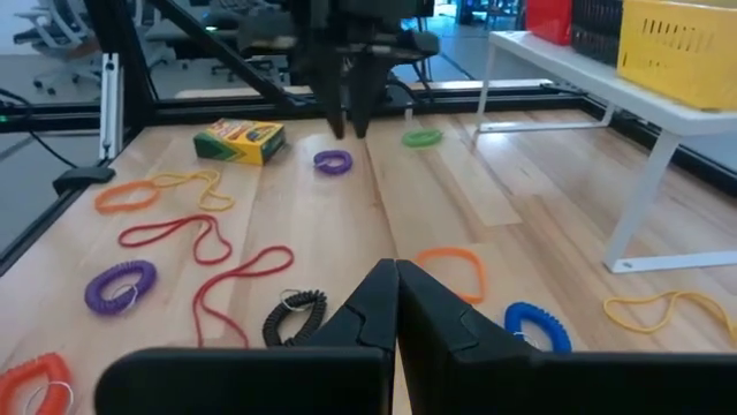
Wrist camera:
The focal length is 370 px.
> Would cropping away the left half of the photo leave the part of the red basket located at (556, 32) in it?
yes
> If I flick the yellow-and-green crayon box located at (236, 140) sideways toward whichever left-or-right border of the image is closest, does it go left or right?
left
